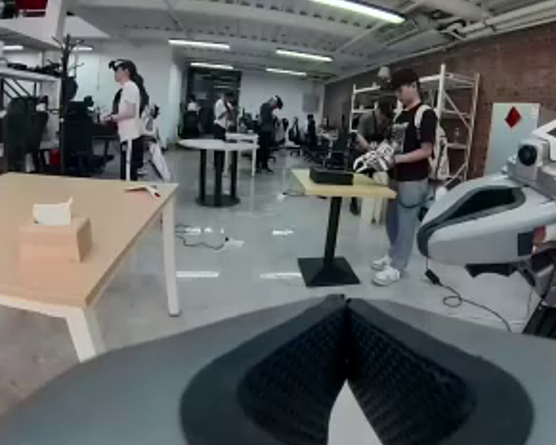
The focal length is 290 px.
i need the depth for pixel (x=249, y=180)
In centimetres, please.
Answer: Approximately 492.0 cm
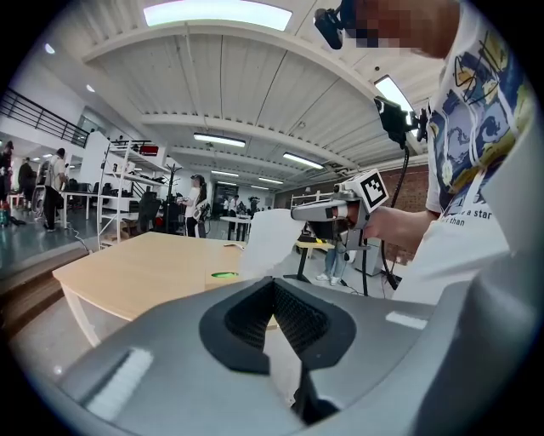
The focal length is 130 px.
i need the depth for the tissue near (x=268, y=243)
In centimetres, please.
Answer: Approximately 23.5 cm
